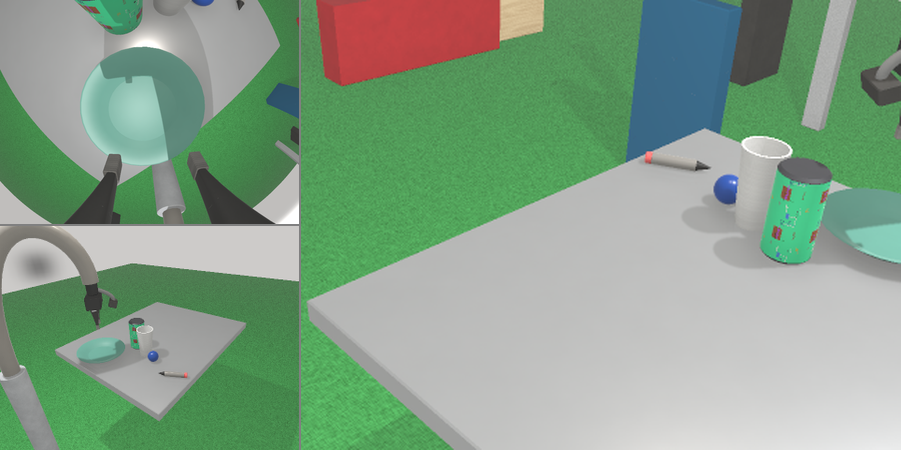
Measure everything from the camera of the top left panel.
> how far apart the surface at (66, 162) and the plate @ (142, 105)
132.8 centimetres
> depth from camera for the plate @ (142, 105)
20.9 centimetres
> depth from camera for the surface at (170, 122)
22.1 centimetres
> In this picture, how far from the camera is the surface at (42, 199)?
138.7 centimetres
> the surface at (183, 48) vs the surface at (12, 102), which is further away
The surface at (12, 102)
